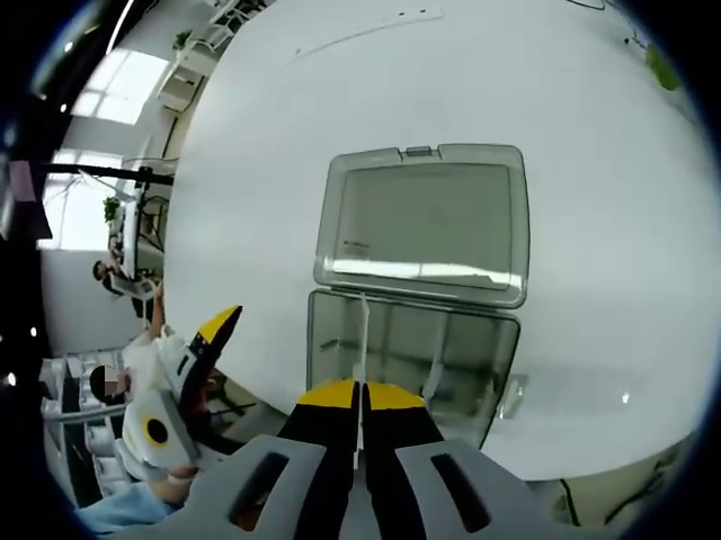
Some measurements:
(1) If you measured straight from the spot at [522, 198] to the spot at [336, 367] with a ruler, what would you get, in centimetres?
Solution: 22.7 centimetres
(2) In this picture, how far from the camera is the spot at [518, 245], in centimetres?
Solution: 13.3 centimetres
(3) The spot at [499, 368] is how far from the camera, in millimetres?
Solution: 163 millimetres
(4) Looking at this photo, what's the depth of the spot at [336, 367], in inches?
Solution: 9.3 inches
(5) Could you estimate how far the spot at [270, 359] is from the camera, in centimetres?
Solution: 28.7 centimetres
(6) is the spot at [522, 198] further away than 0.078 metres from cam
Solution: yes
